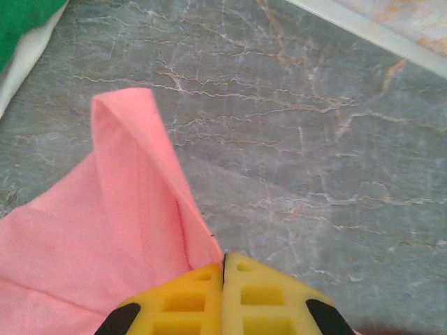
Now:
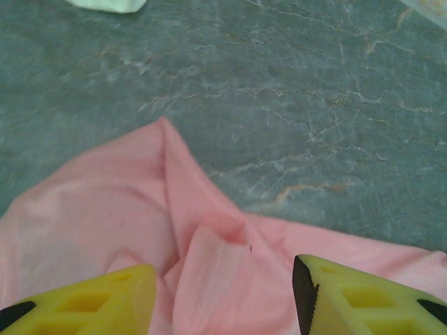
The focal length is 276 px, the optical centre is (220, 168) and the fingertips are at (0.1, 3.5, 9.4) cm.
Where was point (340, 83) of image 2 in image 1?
[298, 184]
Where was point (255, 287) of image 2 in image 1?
out of view
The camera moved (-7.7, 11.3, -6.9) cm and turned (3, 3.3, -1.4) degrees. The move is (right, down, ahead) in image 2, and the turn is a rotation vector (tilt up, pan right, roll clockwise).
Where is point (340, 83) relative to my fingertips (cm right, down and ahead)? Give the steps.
Same point in image 1: (298, 184)
Lens distortion: small
Corrected for the turn = (298, 184) rotated by (-3, -3.3, 1.4) degrees = (281, 200)
Shift in y = 200 - 83 = 117 px
Pixels from centre = 200 - 168 = 32 px
Depth = (focal length * move down - pixels from centre * move ahead) / shift = (276 * 11.3 - 32 * (-6.9)) / 117 = (3118.8 - (-220.8)) / 117 = 3339.6 / 117 = 28.5 cm
Right of the camera: about 12.6 cm
Down from the camera: about -8.9 cm
Offset = (right, down, depth) - fingertips = (12.6, -8.9, 28.5) - (0.1, 3.5, 9.4) = (12.5, -12.4, 19.1) cm
Would closing now pinch that exact spot? no
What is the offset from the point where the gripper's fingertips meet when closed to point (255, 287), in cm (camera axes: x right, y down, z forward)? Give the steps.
Same point in image 1: out of view, so can't triangulate
Depth by eye: about 22.2 cm
Right of the camera: about 2.9 cm
Down from the camera: about 9.7 cm
Offset = (right, down, depth) - fingertips = (2.9, 9.7, 22.2) - (0.1, 3.5, 9.4) = (2.8, 6.2, 12.8) cm
Would closing now pinch that exact spot? no
